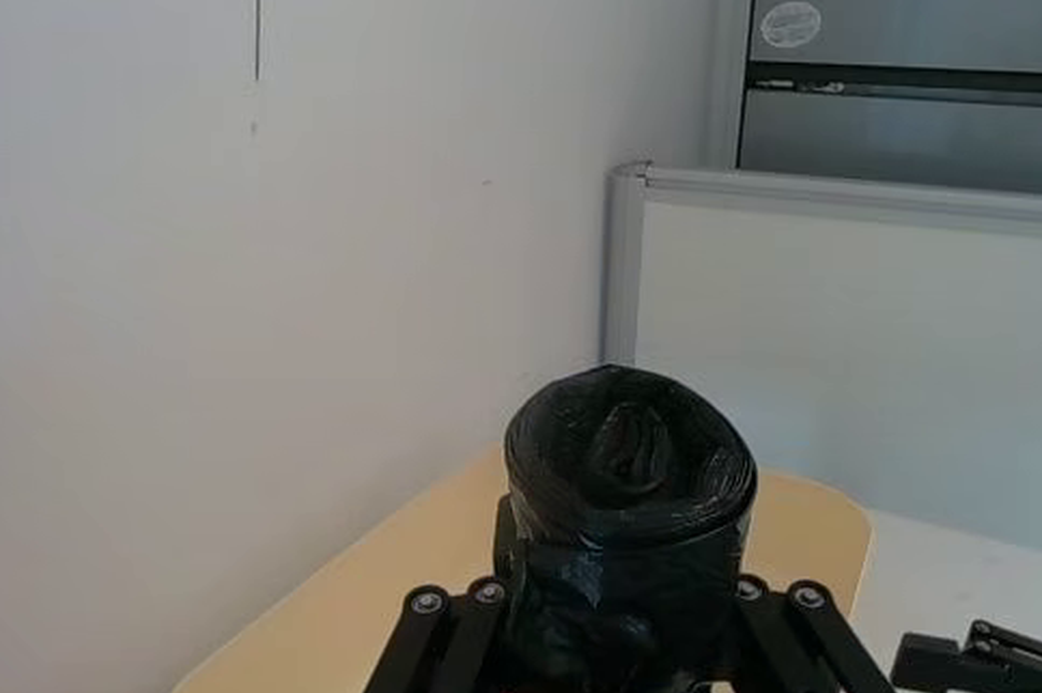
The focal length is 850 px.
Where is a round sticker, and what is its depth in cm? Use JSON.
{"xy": [793, 20], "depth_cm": 100.1}
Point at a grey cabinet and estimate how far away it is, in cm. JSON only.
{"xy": [1034, 110], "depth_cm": 93.3}
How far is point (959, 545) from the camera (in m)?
0.724
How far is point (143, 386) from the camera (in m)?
0.403
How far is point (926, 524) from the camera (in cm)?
77.2
